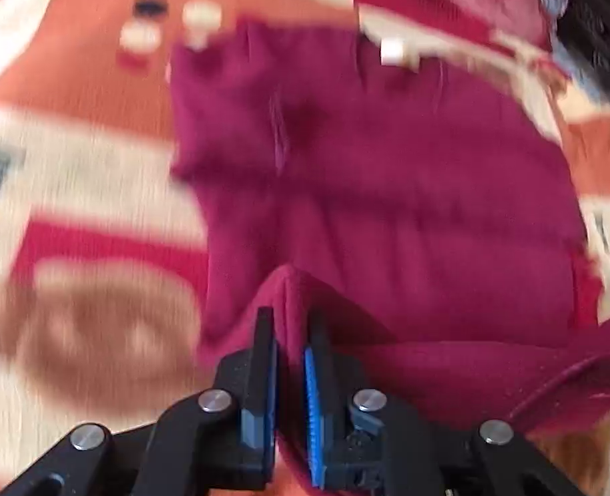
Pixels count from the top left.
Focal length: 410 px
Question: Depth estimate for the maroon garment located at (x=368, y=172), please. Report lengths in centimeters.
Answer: About 33.8 cm

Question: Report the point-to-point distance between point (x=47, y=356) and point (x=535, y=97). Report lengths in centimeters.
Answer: About 63.7 cm

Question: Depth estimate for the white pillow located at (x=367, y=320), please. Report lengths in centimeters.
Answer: Can't see any white pillow

